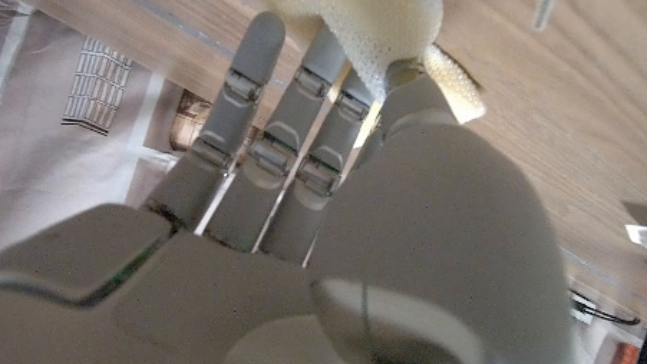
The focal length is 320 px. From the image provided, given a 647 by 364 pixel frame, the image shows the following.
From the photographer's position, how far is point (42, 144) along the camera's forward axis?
42.6 centimetres

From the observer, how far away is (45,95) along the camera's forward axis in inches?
16.67

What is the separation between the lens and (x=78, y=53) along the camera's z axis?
0.431 metres

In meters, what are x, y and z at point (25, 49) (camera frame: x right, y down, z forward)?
(-0.406, -0.167, 0.413)

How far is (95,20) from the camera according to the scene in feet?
0.853

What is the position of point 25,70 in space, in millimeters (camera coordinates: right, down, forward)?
(-407, -140, 415)

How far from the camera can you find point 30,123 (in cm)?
42.1

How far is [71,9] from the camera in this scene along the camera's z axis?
0.261 m

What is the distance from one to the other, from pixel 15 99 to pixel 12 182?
0.343 ft

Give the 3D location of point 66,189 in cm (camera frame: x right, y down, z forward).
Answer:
(-36.5, 1.0, 43.7)

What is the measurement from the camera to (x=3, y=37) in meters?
0.404

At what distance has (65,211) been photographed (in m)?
0.437

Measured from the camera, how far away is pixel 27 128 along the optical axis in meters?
0.420
